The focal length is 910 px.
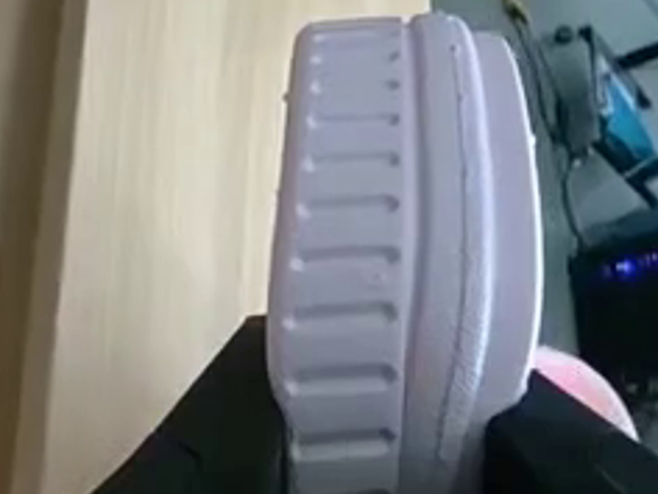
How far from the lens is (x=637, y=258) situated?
303.7 cm

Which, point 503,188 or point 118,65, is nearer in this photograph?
point 503,188

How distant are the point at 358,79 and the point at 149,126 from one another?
0.182 metres

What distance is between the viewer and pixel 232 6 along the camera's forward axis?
0.310 meters

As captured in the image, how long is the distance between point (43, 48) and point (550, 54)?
11.622ft

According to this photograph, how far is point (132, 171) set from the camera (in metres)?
0.254

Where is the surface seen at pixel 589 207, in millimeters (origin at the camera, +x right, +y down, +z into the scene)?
(988, -152, 3496)

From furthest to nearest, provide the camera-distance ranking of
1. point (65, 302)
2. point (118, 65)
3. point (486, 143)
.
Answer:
point (118, 65), point (65, 302), point (486, 143)

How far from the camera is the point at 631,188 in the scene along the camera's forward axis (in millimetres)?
3744

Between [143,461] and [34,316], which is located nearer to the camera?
[143,461]

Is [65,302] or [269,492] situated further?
[65,302]

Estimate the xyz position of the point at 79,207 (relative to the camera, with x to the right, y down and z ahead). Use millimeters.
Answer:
(-66, -10, 236)

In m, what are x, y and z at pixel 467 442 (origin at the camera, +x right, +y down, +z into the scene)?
(0.012, 0.017, 0.080)

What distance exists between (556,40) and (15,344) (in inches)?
143.53

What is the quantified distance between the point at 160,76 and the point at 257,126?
0.044m

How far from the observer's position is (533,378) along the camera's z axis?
0.089 m

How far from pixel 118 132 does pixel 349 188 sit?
0.181 meters

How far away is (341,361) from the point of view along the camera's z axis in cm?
8.0

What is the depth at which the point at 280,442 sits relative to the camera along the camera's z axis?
75 millimetres

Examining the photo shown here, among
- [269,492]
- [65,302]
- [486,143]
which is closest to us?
[269,492]

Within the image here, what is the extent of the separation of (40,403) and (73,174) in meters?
0.060

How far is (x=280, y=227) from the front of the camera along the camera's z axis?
0.278 ft

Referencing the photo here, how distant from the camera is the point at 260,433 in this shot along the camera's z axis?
0.247 feet
